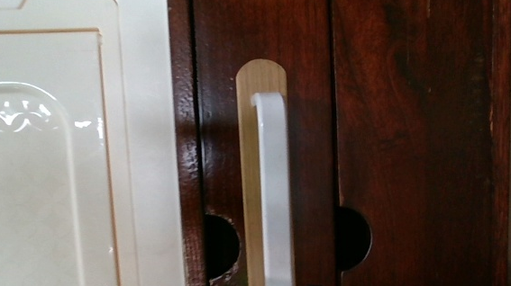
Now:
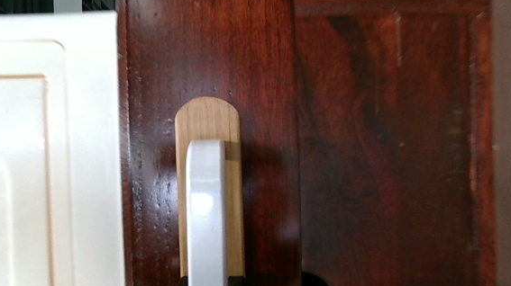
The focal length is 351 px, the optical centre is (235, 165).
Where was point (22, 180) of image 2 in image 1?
[80, 130]
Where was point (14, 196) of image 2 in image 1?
[74, 145]
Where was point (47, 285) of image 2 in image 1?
[108, 227]
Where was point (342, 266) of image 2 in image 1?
[376, 201]
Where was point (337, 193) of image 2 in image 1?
[372, 135]
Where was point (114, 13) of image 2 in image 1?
out of view
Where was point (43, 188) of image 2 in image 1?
[101, 137]
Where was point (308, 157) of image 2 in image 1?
[346, 103]
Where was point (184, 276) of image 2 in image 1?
[248, 206]
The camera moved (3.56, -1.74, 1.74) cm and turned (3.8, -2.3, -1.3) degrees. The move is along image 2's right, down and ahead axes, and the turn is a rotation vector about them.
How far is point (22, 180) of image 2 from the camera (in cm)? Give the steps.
Match in image 1: (80, 130)
Lens distortion: small
Without the rotation = (80, 130) rotated by (-3.8, 2.3, 1.3) degrees = (98, 151)
Parallax in x = 98 - 22 = 76 px
Pixels from centre = 98 - 235 = -137 px
Depth = (focal length · move right - pixels from centre · move ahead) / parallax = (351 · 3.56 - (-137) · 1.74) / 76 = (1249.56 - (-238.38)) / 76 = 1487.94 / 76 = 19.6 cm
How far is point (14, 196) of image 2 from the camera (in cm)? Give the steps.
Match in image 1: (74, 145)
Lens distortion: small
Without the rotation = (74, 145) rotated by (-3.8, 2.3, 1.3) degrees = (91, 165)
Parallax in x = 91 - 14 = 77 px
Pixels from centre = 91 - 235 = -144 px
Depth = (focal length · move right - pixels from centre · move ahead) / parallax = (351 · 3.56 - (-144) · 1.74) / 77 = (1249.56 - (-250.56)) / 77 = 1500.12 / 77 = 19.5 cm
